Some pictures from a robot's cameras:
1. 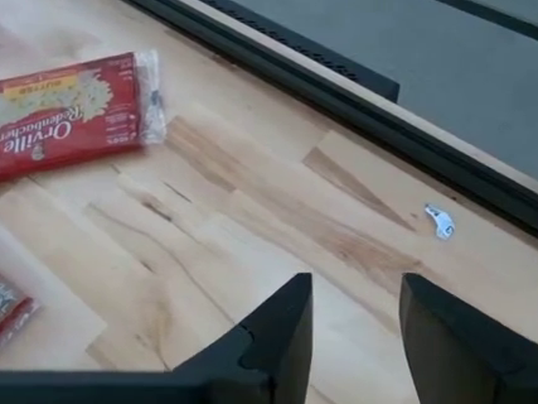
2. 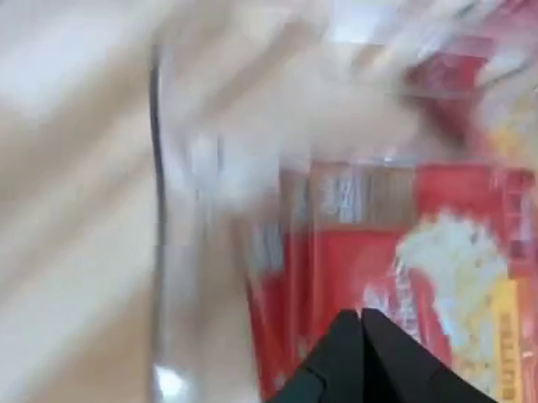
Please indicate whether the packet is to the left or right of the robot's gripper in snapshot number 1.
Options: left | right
left
